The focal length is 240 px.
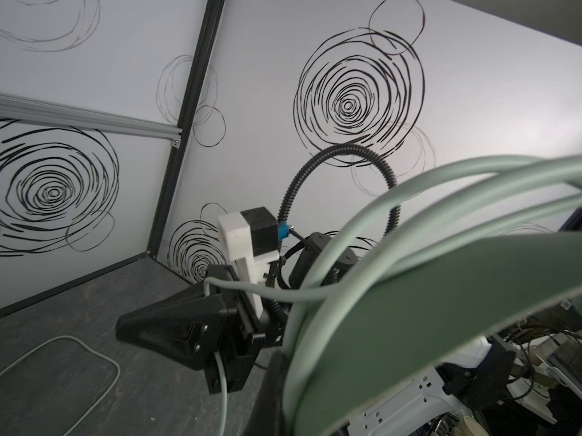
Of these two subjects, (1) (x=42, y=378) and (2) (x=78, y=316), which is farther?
(2) (x=78, y=316)

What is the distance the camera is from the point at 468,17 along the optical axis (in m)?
0.533

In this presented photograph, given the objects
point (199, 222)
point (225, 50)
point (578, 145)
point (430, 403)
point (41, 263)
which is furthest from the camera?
point (199, 222)

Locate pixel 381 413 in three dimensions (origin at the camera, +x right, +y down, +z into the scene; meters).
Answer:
(0.158, 0.321, 0.420)

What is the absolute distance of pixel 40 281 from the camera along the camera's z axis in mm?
600

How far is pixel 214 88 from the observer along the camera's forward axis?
744mm

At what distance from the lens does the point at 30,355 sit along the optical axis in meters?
0.478

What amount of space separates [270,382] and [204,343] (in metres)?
0.162

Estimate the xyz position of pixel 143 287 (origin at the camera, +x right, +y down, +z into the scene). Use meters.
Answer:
(-0.443, 0.198, 0.731)

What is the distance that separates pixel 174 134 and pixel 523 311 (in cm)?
84.8

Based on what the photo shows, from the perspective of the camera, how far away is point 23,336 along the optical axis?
1.638ft

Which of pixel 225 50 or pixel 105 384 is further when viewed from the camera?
pixel 225 50

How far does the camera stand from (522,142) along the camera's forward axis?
53.9 centimetres

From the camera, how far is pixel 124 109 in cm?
60.0

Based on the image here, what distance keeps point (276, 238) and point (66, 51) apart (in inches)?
22.18

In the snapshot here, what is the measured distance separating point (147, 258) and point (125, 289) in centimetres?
16.0

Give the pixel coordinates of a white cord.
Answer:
[223, 401]

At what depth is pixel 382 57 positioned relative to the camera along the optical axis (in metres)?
0.596
